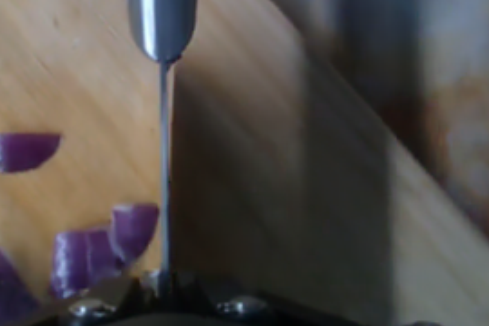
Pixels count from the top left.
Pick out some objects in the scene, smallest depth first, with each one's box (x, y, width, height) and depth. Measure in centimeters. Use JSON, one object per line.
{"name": "purple onion piece", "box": [51, 226, 70, 73], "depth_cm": 28.2}
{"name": "purple onion piece", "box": [110, 203, 49, 61], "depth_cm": 28.3}

